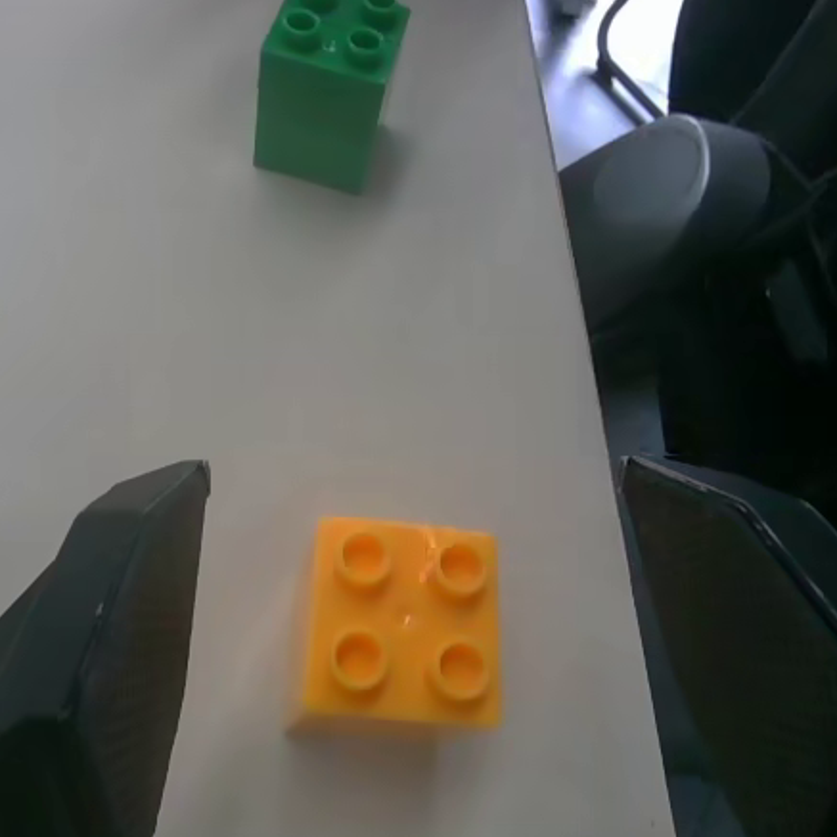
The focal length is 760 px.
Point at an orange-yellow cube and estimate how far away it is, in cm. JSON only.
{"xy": [399, 634], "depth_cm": 12.0}
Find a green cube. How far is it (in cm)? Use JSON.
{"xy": [330, 46], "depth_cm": 17.5}
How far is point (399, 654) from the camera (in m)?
0.119
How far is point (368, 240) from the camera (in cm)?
19.4
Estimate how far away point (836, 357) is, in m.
0.307
